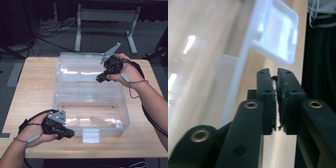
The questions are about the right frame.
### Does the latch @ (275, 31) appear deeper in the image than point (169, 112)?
no

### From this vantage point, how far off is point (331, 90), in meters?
Roughly 0.214 m from the viewpoint.

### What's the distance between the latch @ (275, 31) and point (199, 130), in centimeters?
I get 12.7 cm.

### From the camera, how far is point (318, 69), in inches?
Approximately 9.5 in.

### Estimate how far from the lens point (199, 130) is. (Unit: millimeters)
Depth: 62 mm.

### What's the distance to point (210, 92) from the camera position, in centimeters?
19.6 cm.

